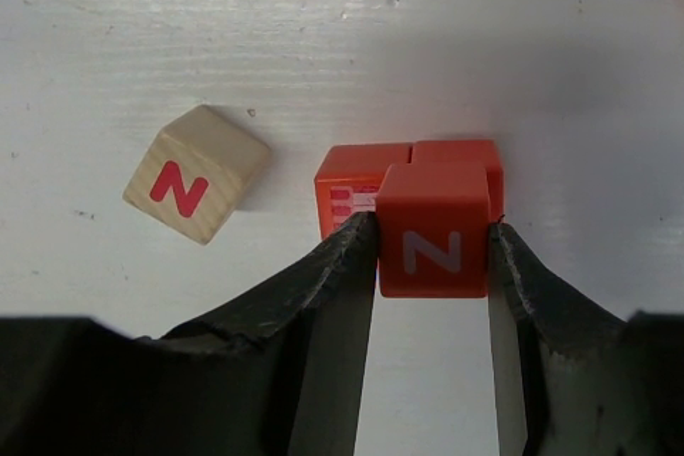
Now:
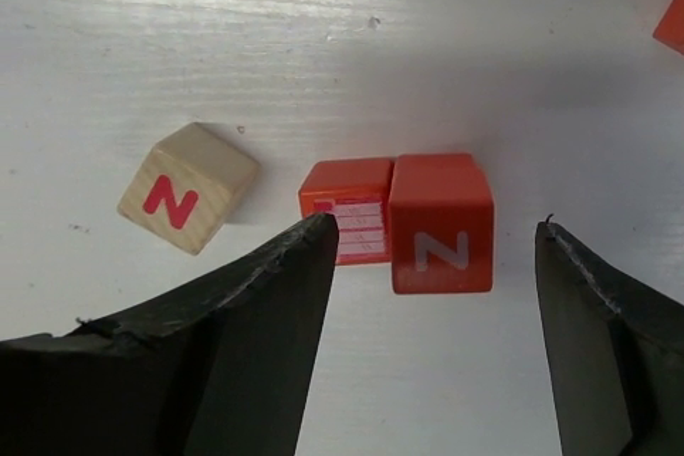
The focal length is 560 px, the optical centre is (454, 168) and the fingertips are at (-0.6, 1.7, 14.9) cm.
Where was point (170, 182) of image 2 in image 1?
[178, 168]
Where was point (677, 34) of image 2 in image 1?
out of view
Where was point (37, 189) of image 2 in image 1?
[40, 174]
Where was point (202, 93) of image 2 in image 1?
[210, 74]
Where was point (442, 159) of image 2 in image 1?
[459, 146]
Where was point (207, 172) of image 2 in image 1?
[217, 158]
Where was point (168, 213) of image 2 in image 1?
[176, 201]
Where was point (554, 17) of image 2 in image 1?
out of view
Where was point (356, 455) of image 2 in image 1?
[370, 446]
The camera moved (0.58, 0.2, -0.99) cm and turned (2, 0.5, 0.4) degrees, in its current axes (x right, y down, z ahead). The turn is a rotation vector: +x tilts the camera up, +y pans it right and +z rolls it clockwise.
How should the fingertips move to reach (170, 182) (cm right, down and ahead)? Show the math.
In image 1: (178, 168)
Lens distortion: small
Corrected for the turn = (178, 168) rotated by (-2, -0.5, -0.4) degrees = (172, 190)
Parallax in y = 190 − 182 = 8 px, too small to triangulate
Estimated depth ≈ 18.2 cm
Right of the camera = (x − centre x) × depth / focal length = (170 − 454) × 18.2 / 560 = -9.2 cm
Down from the camera = (y − centre y) × depth / focal length = (182 − 168) × 18.2 / 560 = 0.5 cm
Offset = (right, down, depth) − fingertips = (-9.2, 0.5, 18.2) − (-0.6, 1.7, 14.9) = (-8.6, -1.2, 3.3) cm
Would the fingertips close on that exact spot? no
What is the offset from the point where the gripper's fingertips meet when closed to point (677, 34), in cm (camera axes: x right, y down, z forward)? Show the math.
In image 1: out of view, so can't triangulate
Estimated depth ≈ 18.5 cm
Right of the camera = (x − centre x) × depth / focal length = (677 − 454) × 18.5 / 560 = 7.4 cm
Down from the camera = (y − centre y) × depth / focal length = (34 − 168) × 18.5 / 560 = -4.4 cm
Offset = (right, down, depth) − fingertips = (7.4, -4.4, 18.5) − (-0.6, 1.7, 14.9) = (8.0, -6.1, 3.6) cm
Would the fingertips close on that exact spot? no
